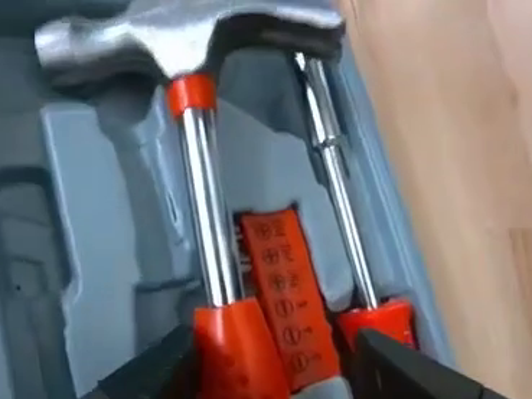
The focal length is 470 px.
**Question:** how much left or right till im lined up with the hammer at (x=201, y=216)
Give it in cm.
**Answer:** 1.8 to the left

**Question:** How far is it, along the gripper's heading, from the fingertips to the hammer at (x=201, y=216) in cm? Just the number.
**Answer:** 1.0

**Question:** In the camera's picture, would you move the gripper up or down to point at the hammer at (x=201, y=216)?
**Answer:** up

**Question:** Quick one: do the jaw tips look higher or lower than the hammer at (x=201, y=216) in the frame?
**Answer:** lower

